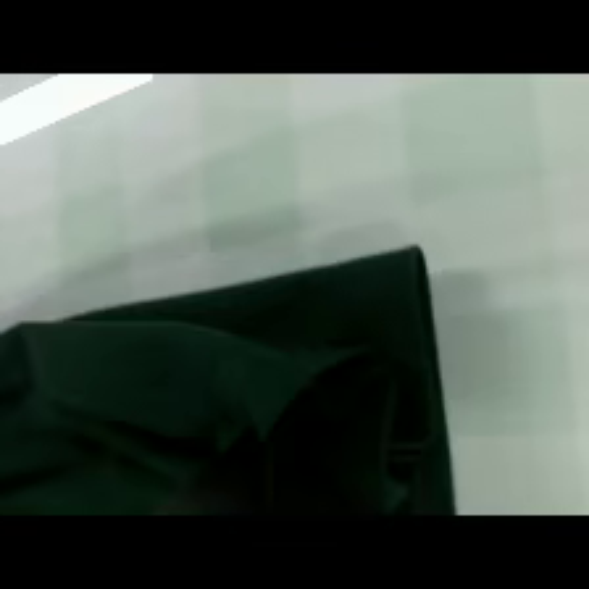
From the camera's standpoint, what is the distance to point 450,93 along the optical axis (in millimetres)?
194

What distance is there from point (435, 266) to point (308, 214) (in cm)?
4.9

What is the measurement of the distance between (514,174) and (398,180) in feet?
0.117

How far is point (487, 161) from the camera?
18.8 centimetres

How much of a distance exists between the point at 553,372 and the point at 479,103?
8.6 cm

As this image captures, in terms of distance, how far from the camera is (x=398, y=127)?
0.202 metres

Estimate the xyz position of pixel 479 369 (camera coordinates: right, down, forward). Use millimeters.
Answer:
(70, 13, 188)

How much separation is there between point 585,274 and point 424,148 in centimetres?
6.3

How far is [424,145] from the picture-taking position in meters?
0.197

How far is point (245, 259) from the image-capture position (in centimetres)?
22.8

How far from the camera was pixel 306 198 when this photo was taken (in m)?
0.217

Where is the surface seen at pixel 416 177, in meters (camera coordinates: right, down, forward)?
(0.053, -0.049, 0.198)

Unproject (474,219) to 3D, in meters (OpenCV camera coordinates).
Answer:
(0.069, -0.034, 0.189)

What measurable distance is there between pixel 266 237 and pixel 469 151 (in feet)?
0.246

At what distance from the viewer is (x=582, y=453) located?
6.87 inches

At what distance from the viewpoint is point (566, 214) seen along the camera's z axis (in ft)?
0.582

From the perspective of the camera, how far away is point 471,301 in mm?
189

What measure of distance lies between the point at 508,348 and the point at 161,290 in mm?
133
